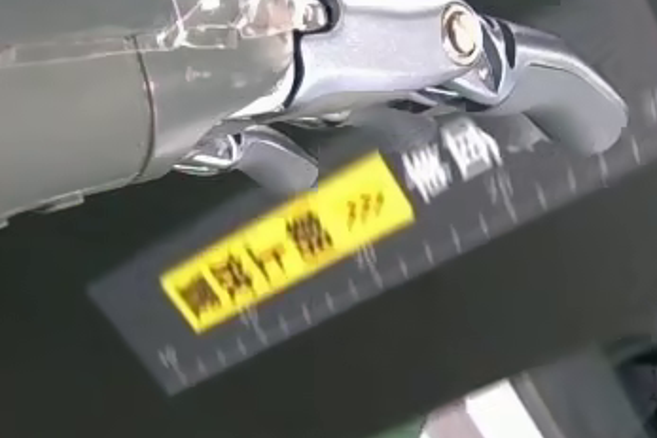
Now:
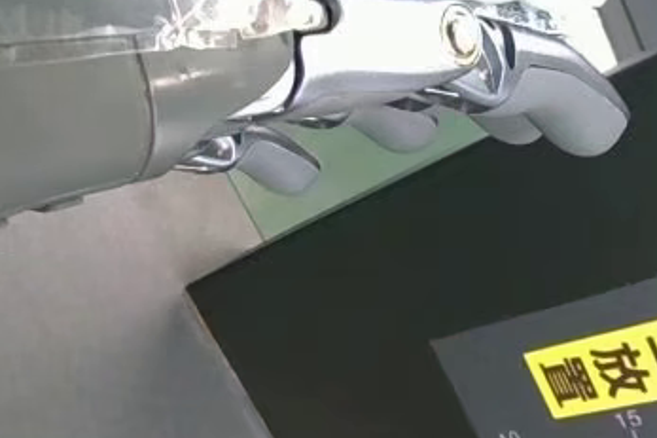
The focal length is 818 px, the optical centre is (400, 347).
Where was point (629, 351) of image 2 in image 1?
[235, 261]
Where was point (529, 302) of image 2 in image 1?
[154, 238]
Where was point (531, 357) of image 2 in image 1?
[167, 283]
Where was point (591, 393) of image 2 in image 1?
[217, 303]
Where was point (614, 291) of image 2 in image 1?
[212, 215]
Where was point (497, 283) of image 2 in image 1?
[126, 227]
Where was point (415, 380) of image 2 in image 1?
[83, 326]
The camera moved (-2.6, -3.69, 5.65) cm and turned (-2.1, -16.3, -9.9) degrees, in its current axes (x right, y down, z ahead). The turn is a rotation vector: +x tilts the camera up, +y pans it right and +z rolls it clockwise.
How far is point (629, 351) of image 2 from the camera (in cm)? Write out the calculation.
Match in image 1: (235, 261)
Lens distortion: small
Without the rotation = (235, 261) rotated by (2.1, 16.3, 9.9) degrees = (488, 225)
Shift in x = 488 − 629 = -141 px
Pixels from centre = 488 − 400 = 88 px
Depth = (focal length × move right − pixels from centre × move ahead) ÷ shift = (818 × (-2.6) − 88 × 5.65) ÷ (-141) = (-2126.8 − 497.2) ÷ (-141) = -2624 ÷ (-141) = 18.6 cm
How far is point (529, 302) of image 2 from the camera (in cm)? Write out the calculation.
Match in image 1: (154, 238)
Lens distortion: small
Without the rotation = (154, 238) rotated by (2.1, 16.3, 9.9) degrees = (416, 192)
Shift in x = 416 − 529 = -113 px
Pixels from centre = 416 − 400 = 16 px
Depth = (focal length × move right − pixels from centre × move ahead) ÷ shift = (818 × (-2.6) − 16 × 5.65) ÷ (-113) = (-2126.8 − 90.4) ÷ (-113) = -2217.2 ÷ (-113) = 19.6 cm
